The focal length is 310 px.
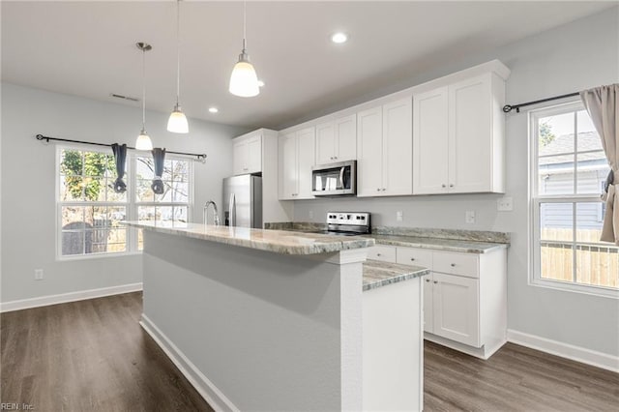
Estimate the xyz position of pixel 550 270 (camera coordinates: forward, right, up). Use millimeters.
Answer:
(2688, 2061, -549)

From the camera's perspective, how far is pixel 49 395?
2.04m

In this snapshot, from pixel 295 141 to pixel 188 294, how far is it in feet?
9.82

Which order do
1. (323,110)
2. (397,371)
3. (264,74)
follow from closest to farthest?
1. (397,371)
2. (264,74)
3. (323,110)

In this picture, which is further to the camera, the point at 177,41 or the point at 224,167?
the point at 224,167

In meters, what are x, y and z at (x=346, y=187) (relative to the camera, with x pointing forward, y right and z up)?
(3.90, 0.46, 0.23)

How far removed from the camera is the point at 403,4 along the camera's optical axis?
2295 millimetres

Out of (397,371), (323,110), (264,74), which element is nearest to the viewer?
(397,371)

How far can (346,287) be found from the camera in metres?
1.18

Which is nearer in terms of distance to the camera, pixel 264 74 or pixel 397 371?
pixel 397 371

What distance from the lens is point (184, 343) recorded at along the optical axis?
2.38m

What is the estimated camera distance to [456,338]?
263 cm

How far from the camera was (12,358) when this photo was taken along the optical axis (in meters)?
2.50

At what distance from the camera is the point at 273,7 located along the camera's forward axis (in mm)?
2314

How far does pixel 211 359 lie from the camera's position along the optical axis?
2.01 meters

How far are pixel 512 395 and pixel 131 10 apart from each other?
377cm

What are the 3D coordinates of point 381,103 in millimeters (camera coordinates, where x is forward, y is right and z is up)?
(3535, 810, 1146)

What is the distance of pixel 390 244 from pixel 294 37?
6.85 ft

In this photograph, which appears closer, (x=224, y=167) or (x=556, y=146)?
(x=556, y=146)

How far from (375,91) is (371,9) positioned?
1659mm

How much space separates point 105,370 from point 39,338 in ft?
3.79

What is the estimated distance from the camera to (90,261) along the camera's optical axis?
4.25 metres

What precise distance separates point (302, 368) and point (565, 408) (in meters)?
1.73
